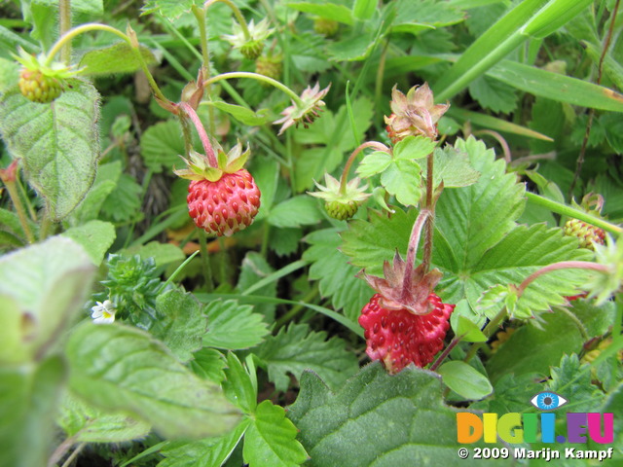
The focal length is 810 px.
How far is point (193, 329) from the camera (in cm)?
13.7
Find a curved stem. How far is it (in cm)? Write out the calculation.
Pixel: (113, 31)
Edges: (63, 34), (167, 99)
Apparent size = √((167 - 63)² + (99 - 34)²) = 123 px
True size ≈ 2.0 cm
Distance = focal length · true size / apparent size = 810 · 2.0 / 123 = 13.2 cm
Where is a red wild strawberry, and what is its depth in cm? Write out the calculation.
Pixel: (404, 333)
Edges: (365, 337), (449, 327)
Apparent size = √((449 - 365)² + (337 - 327)²) = 85 px
True size ≈ 1.3 cm
Distance = focal length · true size / apparent size = 810 · 1.3 / 85 = 12.4 cm
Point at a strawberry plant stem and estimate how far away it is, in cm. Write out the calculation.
Pixel: (432, 214)
Edges: (427, 271), (431, 153)
Apparent size = √((431 - 427)² + (271 - 153)²) = 118 px
True size ≈ 2.0 cm
Distance = focal length · true size / apparent size = 810 · 2.0 / 118 = 13.7 cm
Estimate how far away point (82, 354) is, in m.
0.096
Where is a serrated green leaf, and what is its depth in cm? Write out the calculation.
Pixel: (144, 381)
Edges: (68, 342), (232, 426)
Apparent size = √((232 - 68)² + (426 - 342)²) = 184 px
True size ≈ 2.2 cm
Distance = focal length · true size / apparent size = 810 · 2.2 / 184 = 9.7 cm
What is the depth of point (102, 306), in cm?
14.1
